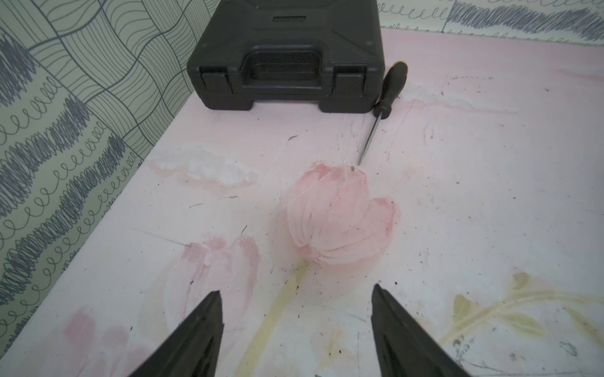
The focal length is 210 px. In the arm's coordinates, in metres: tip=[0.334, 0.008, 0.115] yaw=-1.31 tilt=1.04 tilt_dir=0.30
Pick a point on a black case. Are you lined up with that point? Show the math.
Black case: pixel (303, 50)
Where the gripper would land if it went straight down: (305, 314)
Error right in the image ≈ 0.006 m
Error up in the image ≈ 0.247 m
Image right, in the arm's axes = (cos(yaw), sin(yaw)) = (cos(-1.31), sin(-1.31)) = (0.258, -0.966)
Image up, in the arm's axes = (-sin(yaw), cos(yaw)) = (0.966, 0.258)
Move = error right · image right + error up · image up = 0.006 · (0.258, -0.966) + 0.247 · (0.966, 0.258) = (0.240, 0.058) m
Goal = tip + move = (0.334, 0.008) + (0.240, 0.058) = (0.574, 0.066) m
Length of the move = √(0.240² + 0.058²) = 0.247 m
Lined up (within 0.02 m)? 0.247 ≥ 0.02, so no
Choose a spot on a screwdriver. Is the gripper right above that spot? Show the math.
Screwdriver: pixel (395, 79)
Where the gripper would land if it went straight down: (305, 314)
Error right in the image ≈ 0.121 m
Error up in the image ≈ 0.242 m
Image right, in the arm's axes = (cos(yaw), sin(yaw)) = (cos(-1.31), sin(-1.31)) = (0.258, -0.966)
Image up, in the arm's axes = (-sin(yaw), cos(yaw)) = (0.966, 0.258)
Move = error right · image right + error up · image up = 0.121 · (0.258, -0.966) + 0.242 · (0.966, 0.258) = (0.265, -0.054) m
Goal = tip + move = (0.334, 0.008) + (0.265, -0.054) = (0.599, -0.046) m
Length of the move = √(0.265² + (-0.054)²) = 0.270 m
Lined up (within 0.02 m)? 0.270 ≥ 0.02, so no
